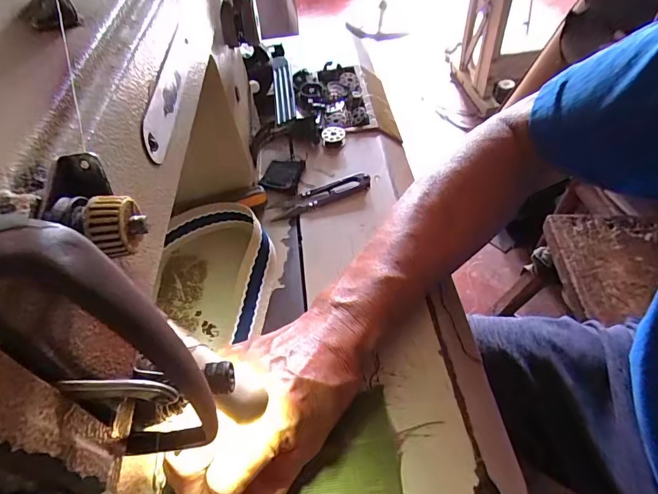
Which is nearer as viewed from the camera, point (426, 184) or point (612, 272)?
point (426, 184)

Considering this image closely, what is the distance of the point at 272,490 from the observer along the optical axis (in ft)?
0.735

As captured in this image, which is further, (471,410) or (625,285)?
(625,285)

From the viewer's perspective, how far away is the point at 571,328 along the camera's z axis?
472 mm

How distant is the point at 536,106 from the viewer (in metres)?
0.324

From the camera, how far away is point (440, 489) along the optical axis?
24.0 centimetres

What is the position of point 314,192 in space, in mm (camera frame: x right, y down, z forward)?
(-15, -53, 405)

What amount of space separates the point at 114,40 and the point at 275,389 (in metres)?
0.168

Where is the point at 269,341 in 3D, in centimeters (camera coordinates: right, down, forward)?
(-3.5, 5.6, 24.4)

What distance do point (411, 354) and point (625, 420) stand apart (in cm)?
24.8

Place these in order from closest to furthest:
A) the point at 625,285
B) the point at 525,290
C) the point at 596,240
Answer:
the point at 625,285 < the point at 596,240 < the point at 525,290

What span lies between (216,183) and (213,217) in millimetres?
34

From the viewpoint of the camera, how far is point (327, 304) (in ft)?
0.897

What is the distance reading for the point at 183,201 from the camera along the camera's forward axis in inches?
15.23

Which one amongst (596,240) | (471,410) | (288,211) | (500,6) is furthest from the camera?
(500,6)

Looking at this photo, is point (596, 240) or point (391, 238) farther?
point (596, 240)

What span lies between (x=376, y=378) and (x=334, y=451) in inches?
2.22

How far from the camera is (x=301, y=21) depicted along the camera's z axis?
2188 millimetres

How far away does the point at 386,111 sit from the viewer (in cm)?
52.0

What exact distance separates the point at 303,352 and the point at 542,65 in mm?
1381

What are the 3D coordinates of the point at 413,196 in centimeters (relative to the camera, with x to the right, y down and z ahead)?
(6.5, -3.9, 32.8)

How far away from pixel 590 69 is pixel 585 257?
496 millimetres

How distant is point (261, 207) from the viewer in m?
0.394
